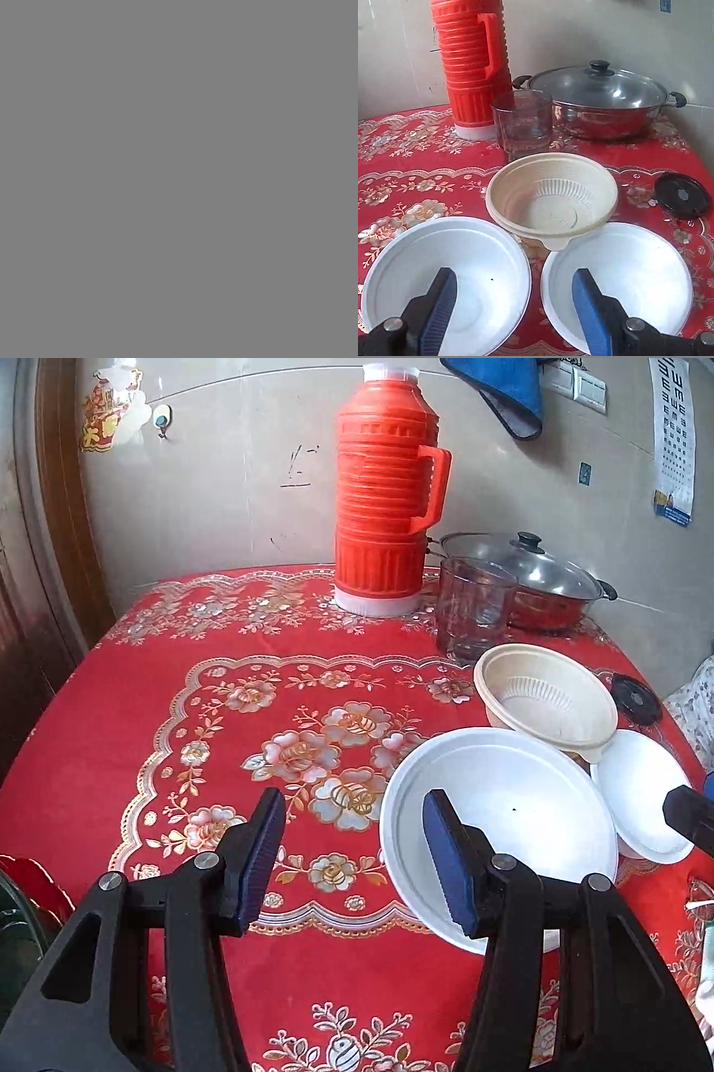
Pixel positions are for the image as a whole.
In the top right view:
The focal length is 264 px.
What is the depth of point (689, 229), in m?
0.272
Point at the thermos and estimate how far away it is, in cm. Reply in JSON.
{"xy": [470, 62], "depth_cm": 38.4}
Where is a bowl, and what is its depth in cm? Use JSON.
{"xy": [551, 198], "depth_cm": 34.3}
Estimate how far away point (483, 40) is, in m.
0.360
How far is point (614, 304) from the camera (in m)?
0.089
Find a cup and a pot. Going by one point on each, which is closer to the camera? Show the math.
Cup: pixel (523, 126), depth ≈ 34.5 cm
Pot: pixel (602, 100), depth ≈ 48.8 cm
Depths: 34.5 < 48.8
Closer to the camera: cup
